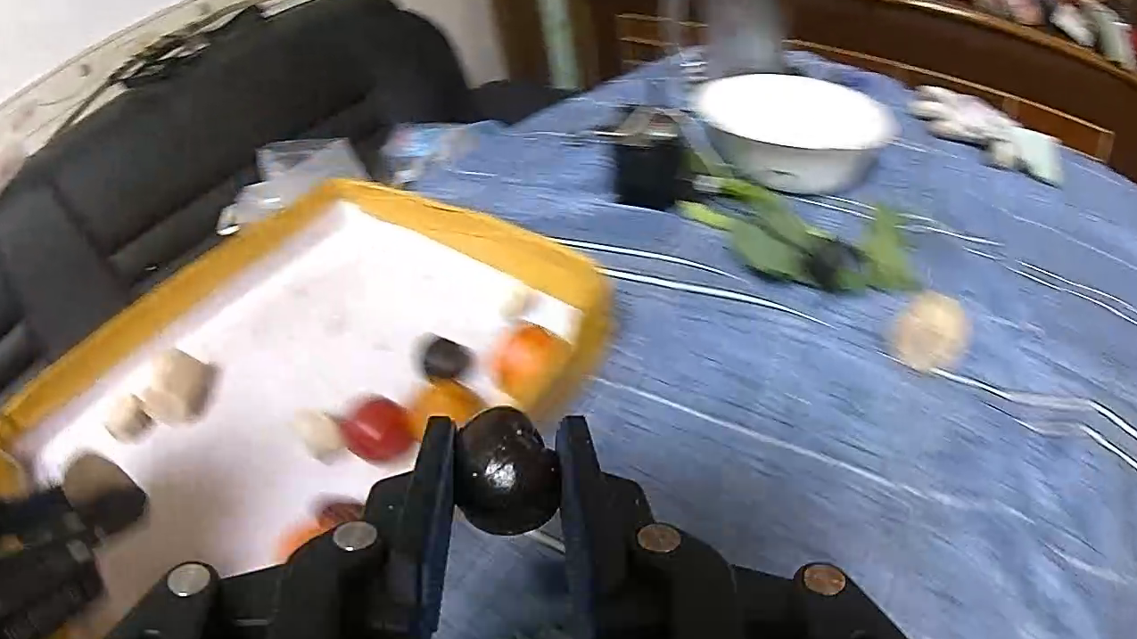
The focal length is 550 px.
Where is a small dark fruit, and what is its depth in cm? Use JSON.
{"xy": [506, 479], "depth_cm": 10.5}
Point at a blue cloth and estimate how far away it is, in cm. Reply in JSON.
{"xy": [910, 466], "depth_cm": 18.1}
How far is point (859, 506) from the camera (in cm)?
17.7
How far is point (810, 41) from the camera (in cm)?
72.5
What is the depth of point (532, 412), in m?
0.220
